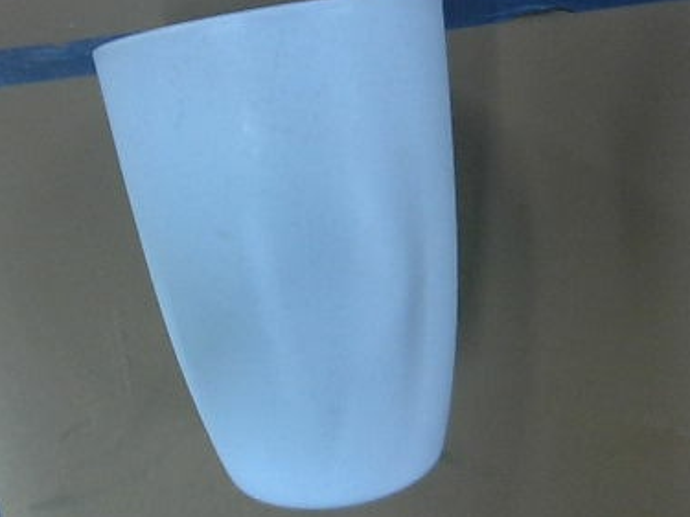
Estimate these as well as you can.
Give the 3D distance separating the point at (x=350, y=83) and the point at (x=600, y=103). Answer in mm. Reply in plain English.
The Euclidean distance from the point at (x=350, y=83) to the point at (x=600, y=103) measures 107 millimetres.

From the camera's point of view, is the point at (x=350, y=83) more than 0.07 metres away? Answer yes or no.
Yes

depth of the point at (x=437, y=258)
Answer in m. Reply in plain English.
From the lens, the point at (x=437, y=258) is about 0.187 metres away.

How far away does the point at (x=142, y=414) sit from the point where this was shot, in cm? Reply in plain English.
From where the picture was taken, the point at (x=142, y=414) is about 23.3 centimetres away.

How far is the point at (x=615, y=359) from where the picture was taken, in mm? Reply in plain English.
The depth of the point at (x=615, y=359) is 256 millimetres.

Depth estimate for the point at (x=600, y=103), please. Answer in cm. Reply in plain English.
From where the picture was taken, the point at (x=600, y=103) is about 24.8 centimetres away.

